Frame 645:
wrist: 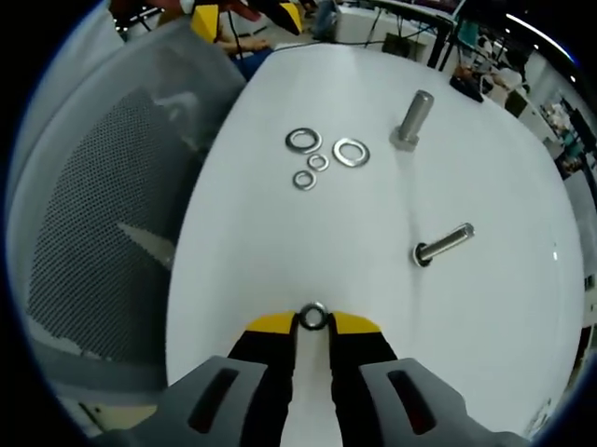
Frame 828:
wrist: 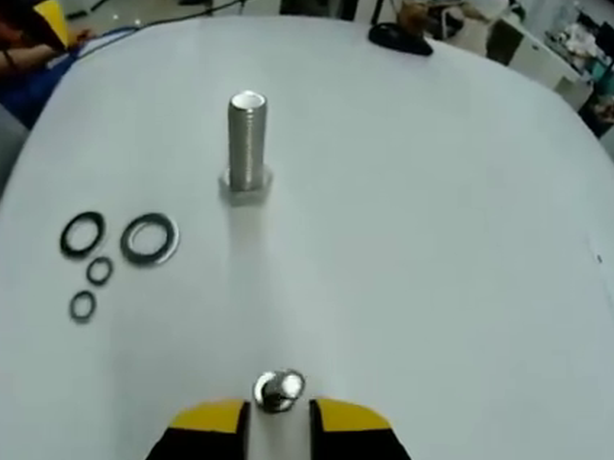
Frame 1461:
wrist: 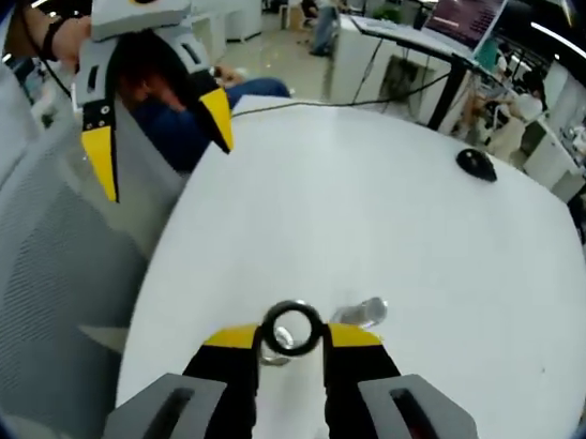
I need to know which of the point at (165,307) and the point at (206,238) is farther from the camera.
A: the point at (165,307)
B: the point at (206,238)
B
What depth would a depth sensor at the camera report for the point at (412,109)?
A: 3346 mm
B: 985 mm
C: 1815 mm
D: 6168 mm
C
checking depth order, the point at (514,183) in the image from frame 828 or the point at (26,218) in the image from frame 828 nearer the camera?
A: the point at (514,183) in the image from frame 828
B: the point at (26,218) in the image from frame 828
B
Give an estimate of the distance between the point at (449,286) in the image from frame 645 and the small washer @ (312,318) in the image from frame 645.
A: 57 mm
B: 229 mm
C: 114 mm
C
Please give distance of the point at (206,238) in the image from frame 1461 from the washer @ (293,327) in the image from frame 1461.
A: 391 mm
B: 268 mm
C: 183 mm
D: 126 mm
D
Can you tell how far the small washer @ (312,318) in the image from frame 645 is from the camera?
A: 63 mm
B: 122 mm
B
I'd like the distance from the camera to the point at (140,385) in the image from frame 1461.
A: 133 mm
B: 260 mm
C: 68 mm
A
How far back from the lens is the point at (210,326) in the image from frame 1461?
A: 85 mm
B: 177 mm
B
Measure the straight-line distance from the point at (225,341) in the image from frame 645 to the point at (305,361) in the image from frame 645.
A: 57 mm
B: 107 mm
A
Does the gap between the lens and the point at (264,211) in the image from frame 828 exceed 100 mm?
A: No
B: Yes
B
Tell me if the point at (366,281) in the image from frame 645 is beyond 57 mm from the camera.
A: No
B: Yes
B
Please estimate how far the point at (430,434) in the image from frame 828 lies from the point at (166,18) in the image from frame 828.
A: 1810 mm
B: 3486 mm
B
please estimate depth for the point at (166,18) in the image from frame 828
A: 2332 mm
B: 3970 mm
A
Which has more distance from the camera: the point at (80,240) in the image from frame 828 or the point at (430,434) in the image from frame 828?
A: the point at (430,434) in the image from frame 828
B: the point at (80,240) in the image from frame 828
B
